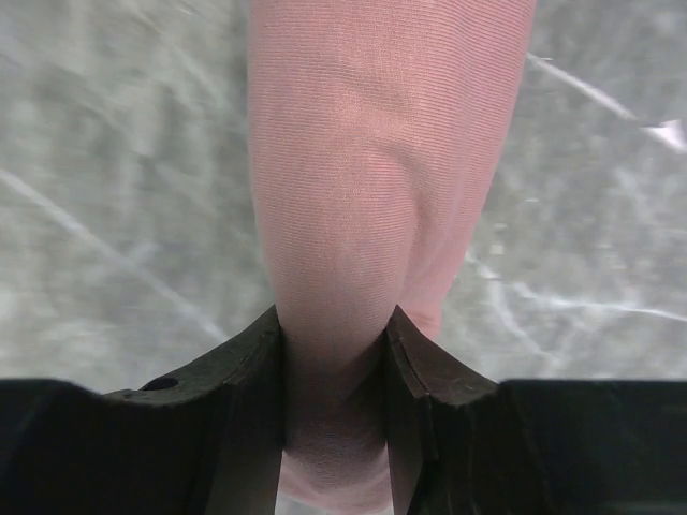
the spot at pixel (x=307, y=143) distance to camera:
10.4 cm
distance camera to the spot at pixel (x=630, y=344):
23.3 cm
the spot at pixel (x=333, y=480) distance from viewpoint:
13.5 cm
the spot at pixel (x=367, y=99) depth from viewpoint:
10.3 cm
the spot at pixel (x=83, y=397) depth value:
3.8 cm
